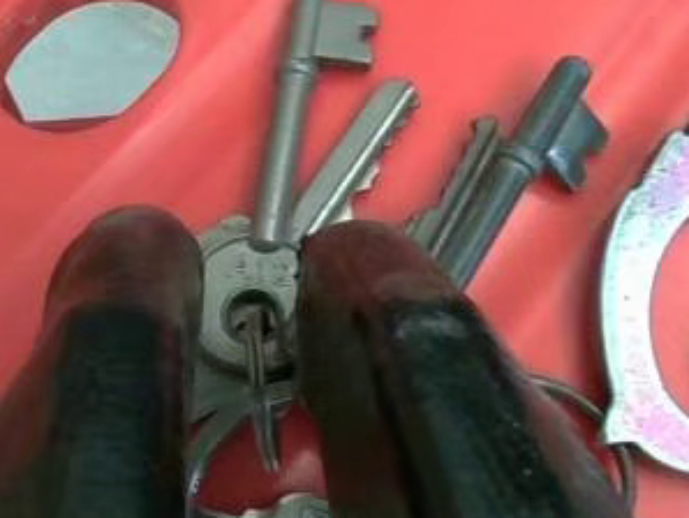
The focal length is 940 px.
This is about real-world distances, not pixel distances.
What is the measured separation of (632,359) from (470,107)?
0.041m

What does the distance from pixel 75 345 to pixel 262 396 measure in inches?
1.97

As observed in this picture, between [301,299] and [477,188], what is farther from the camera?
[477,188]

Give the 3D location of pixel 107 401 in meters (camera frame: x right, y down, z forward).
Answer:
(-0.016, 0.010, 0.062)

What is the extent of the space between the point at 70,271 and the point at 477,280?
0.196 ft

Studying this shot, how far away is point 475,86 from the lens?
0.451 feet

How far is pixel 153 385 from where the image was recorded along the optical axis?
0.064 metres

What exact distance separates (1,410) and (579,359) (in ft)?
0.267

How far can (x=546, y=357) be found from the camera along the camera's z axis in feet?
0.414

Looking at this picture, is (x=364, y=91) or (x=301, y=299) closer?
(x=301, y=299)

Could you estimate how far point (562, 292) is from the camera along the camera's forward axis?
129 millimetres

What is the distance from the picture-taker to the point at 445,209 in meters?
0.128

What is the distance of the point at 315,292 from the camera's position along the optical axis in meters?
0.100

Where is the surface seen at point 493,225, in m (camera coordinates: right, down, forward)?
(0.019, -0.004, 0.125)

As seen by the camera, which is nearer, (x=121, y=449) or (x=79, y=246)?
(x=121, y=449)

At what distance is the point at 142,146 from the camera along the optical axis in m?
0.133

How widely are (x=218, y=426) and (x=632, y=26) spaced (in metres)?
0.085

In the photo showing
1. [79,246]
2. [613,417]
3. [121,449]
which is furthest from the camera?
[613,417]

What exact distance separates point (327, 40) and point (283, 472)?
0.061 meters

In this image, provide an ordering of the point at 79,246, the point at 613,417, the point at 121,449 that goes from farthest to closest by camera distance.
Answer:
the point at 613,417 > the point at 79,246 > the point at 121,449

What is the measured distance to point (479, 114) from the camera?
13.6 centimetres

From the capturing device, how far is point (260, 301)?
12.2 cm

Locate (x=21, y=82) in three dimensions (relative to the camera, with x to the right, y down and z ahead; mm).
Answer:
(-50, -27, 136)
